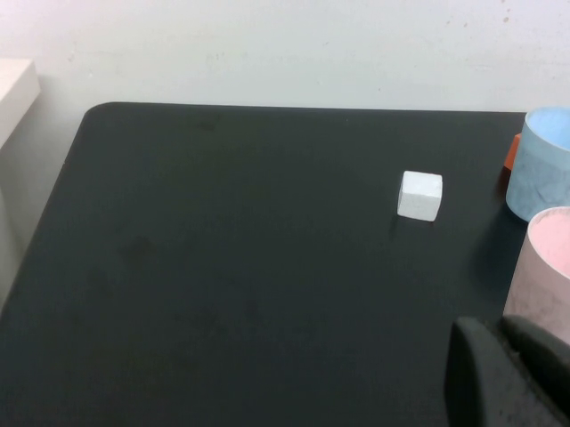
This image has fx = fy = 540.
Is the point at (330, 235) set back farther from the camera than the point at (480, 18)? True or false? false
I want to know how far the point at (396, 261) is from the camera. 17.4 inches
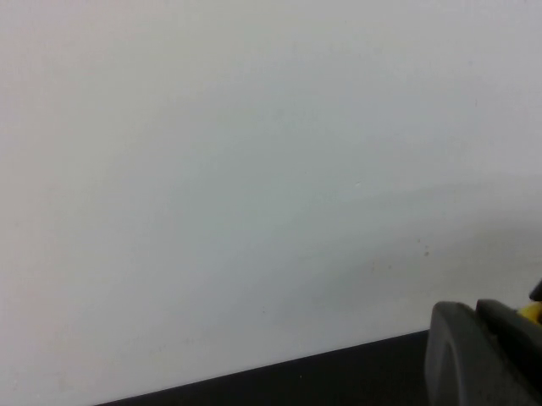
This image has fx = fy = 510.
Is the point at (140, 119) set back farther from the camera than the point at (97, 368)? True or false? false
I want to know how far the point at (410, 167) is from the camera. 20.6 inches
